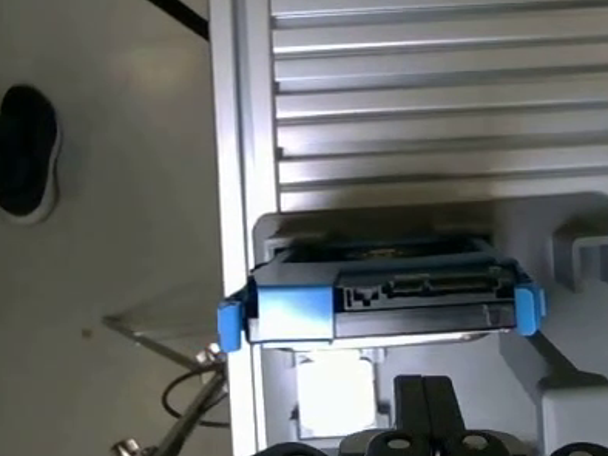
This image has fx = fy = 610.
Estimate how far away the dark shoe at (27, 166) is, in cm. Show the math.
True size ≈ 26.2 cm
Edges: (22, 222), (35, 89)
Size in the image = sqrt((35 - 22)^2 + (222 - 89)^2) = 134 px
Depth = focal length * true size / size in the image = 610 * 26.2 / 134 = 119.3 cm
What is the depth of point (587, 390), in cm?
22.7
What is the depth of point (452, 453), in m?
0.105
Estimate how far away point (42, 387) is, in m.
1.220
